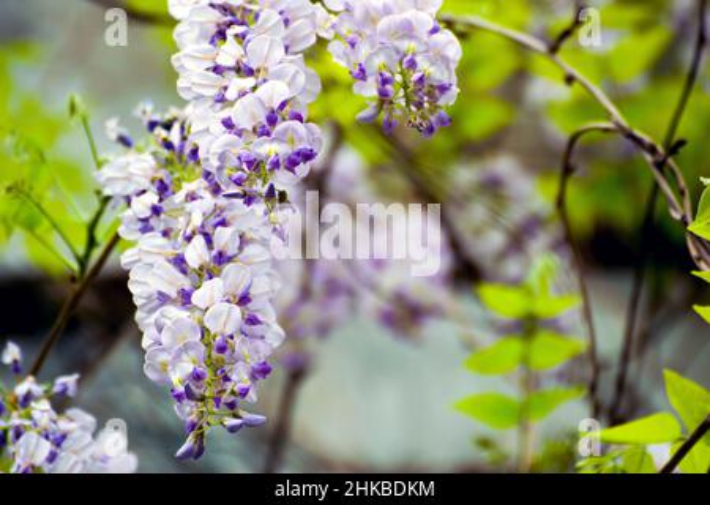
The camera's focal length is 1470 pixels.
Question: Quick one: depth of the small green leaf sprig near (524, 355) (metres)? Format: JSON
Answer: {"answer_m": 0.925}

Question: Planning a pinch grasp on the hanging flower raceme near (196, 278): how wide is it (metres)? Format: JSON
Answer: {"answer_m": 0.064}

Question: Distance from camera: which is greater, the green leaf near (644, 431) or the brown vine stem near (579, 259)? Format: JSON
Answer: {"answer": "brown vine stem"}

